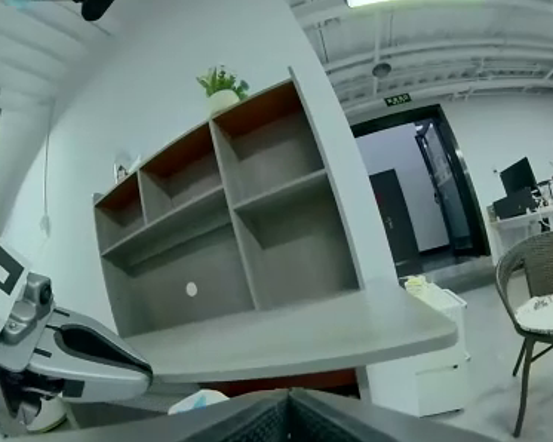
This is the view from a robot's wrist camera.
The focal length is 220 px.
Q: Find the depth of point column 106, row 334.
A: It's roughly 7.0 inches from the lens.
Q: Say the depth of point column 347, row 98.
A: Roughly 116.4 inches from the viewpoint.
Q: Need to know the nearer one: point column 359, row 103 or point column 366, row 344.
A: Going with point column 366, row 344.
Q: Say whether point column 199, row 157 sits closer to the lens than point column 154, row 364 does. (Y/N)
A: N
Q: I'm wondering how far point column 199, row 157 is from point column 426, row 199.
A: Roughly 166.8 inches in a straight line.
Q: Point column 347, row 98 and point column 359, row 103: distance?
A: Just about 6.9 inches.
